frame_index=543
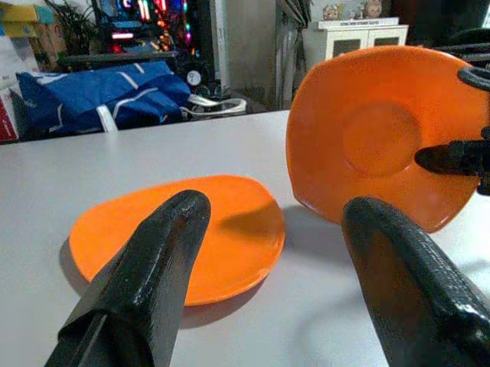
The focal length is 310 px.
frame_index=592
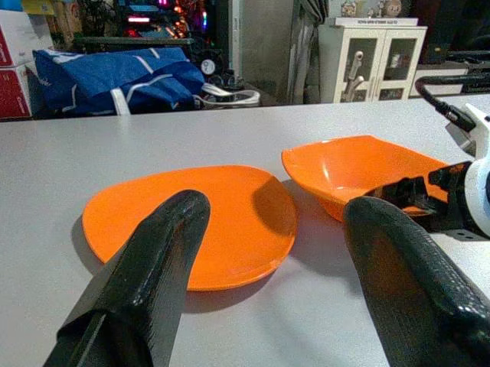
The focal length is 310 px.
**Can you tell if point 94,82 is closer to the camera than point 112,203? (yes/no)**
no

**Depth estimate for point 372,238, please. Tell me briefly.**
85 mm.

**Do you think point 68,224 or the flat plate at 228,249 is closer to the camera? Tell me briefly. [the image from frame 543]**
The flat plate at 228,249, by the look of it.

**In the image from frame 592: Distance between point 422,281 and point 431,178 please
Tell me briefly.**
That's roughly 238 mm.

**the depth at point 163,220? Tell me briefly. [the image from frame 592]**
Its depth is about 78 mm.

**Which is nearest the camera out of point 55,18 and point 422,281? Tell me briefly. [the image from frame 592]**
It's point 422,281.

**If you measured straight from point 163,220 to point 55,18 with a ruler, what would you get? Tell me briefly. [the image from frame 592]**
Roughly 1166 mm in a straight line.

